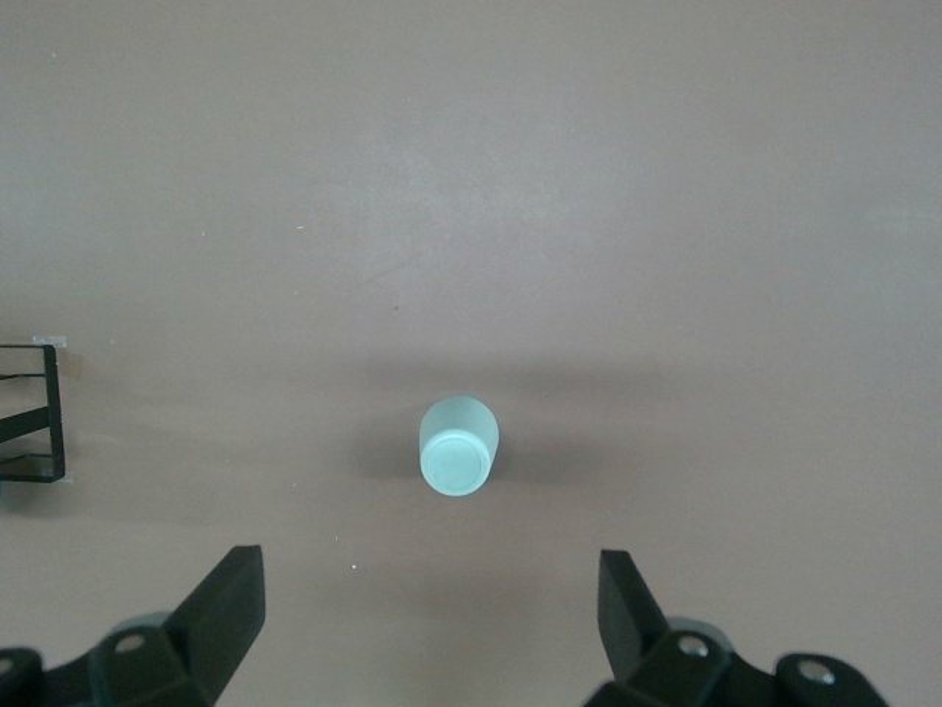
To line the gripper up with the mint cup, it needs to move 0.2 centimetres to the right.
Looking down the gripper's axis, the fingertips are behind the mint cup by 28.1 centimetres.
